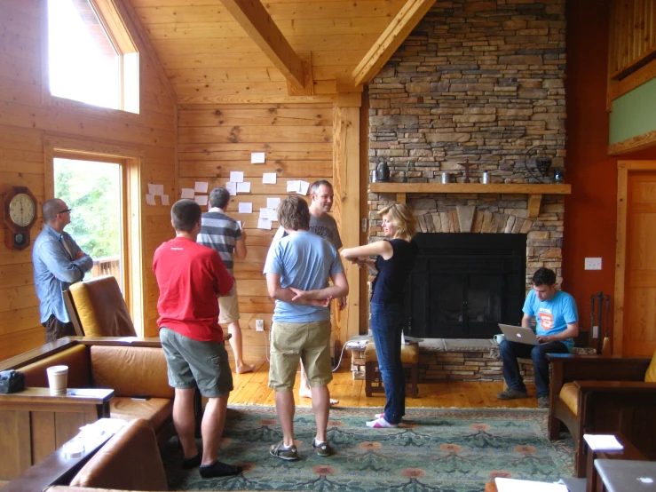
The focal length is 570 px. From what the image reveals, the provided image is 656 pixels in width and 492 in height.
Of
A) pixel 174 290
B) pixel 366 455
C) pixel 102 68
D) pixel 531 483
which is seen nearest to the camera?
pixel 531 483

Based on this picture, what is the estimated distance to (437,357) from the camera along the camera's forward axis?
4.67 metres

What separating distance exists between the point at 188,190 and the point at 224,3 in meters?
2.66

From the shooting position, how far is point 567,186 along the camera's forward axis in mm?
4566

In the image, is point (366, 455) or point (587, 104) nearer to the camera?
point (366, 455)

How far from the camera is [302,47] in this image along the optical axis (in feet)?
15.9

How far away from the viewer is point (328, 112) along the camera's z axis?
5.09 m

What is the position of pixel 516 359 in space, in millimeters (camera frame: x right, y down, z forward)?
(1407, 846, 4250)

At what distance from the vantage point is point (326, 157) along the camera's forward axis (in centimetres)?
509

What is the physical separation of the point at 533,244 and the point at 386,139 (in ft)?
4.96

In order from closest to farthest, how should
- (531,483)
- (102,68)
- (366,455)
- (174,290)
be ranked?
(531,483) < (174,290) < (366,455) < (102,68)

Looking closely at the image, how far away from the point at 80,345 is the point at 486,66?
373cm

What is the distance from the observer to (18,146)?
11.3ft

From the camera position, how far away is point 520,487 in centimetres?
154

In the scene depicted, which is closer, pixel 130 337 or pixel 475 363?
pixel 130 337

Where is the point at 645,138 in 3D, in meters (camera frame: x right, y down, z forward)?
(2.34, -0.79, 4.18)

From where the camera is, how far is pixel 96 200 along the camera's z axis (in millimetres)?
4418

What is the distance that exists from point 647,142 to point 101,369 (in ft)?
13.1

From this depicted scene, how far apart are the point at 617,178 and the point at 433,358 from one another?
87.1 inches

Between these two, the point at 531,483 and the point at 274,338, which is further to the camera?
the point at 274,338

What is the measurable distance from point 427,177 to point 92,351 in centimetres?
295

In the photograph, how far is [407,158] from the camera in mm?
4812

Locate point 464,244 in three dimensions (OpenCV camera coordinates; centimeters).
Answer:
(117, -1, 487)
